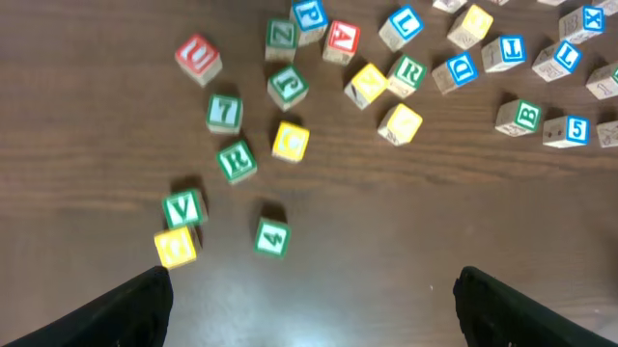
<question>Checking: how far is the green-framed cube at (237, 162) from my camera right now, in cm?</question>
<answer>29.4</answer>
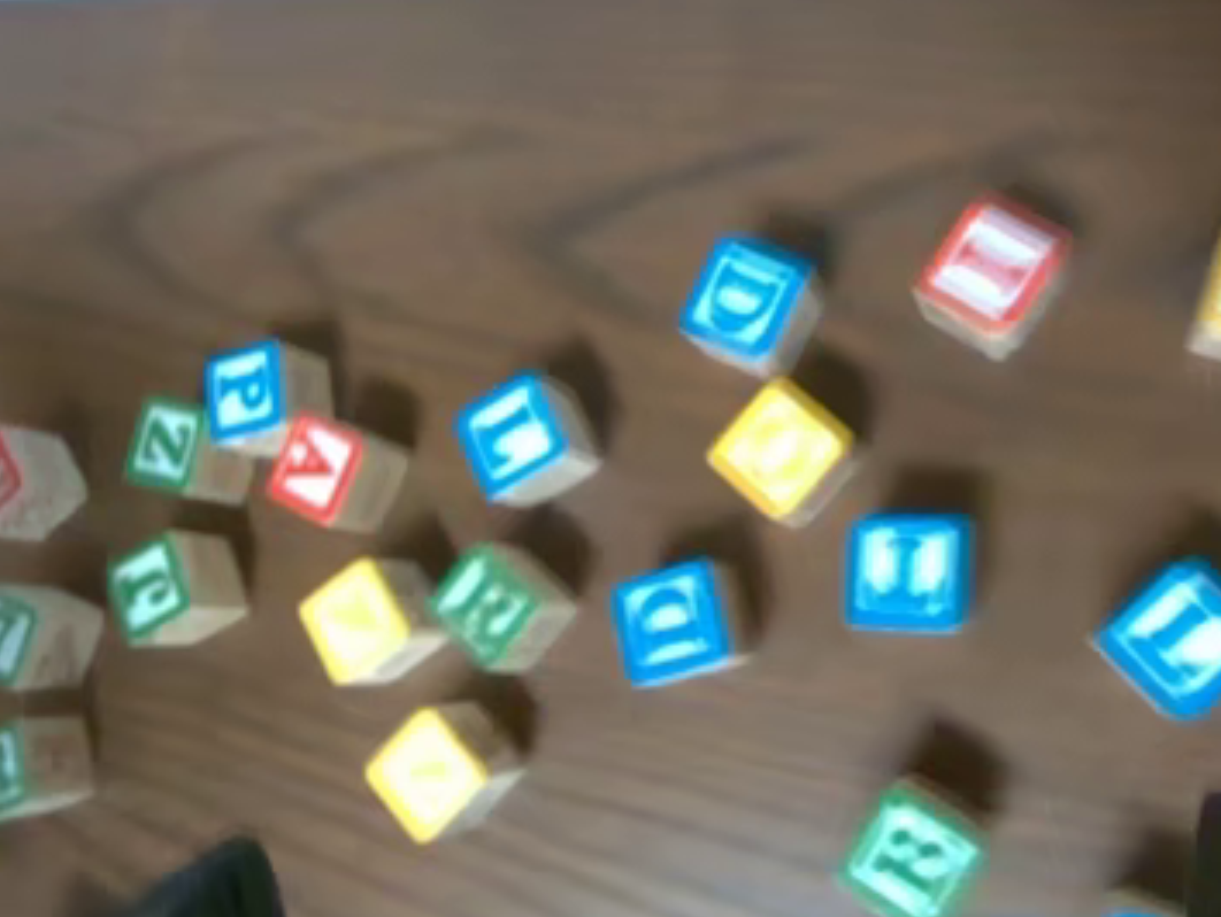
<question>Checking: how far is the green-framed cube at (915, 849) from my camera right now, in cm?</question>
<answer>29.8</answer>
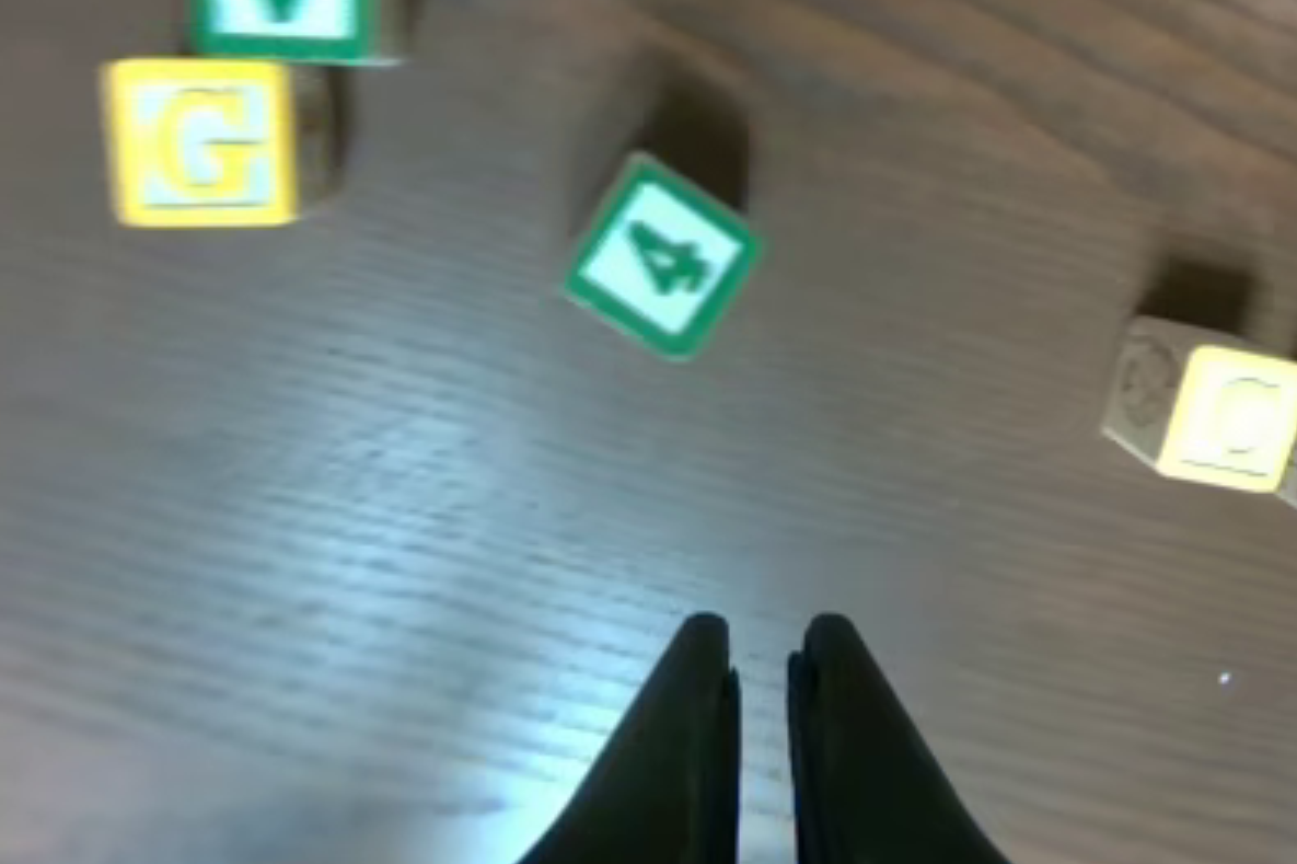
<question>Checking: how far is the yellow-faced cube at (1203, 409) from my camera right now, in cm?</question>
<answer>23.2</answer>
